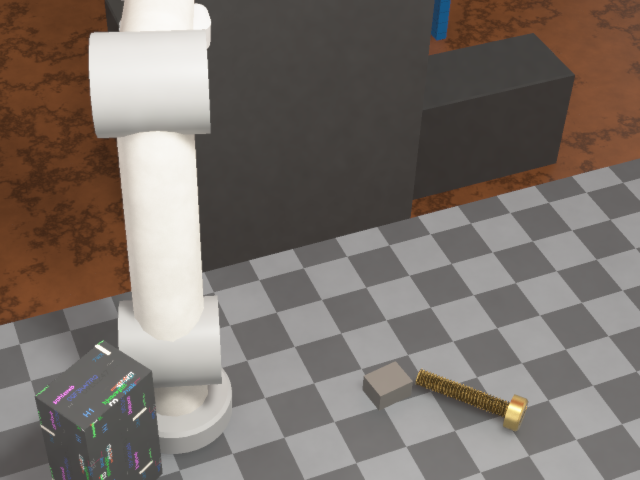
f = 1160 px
**Depth estimate for the box at (101,419), please.**
106 cm

**Quick one: depth of the block at (387,385)?**
128 cm

**I want to know how far the box at (101,419) is from the block at (387,385).**
35 cm

**What distance is the point at (353,159) from the camera at?**
220 cm

**farther from camera: the point at (426,59) than the bolt at (477,398)? Write 1 for yes and 0 for no.**
1

**What depth would a depth sensor at the camera report for the point at (151,460)?**
118 cm

**What's the z-distance of the point at (363,377) from the camera?**
129 cm

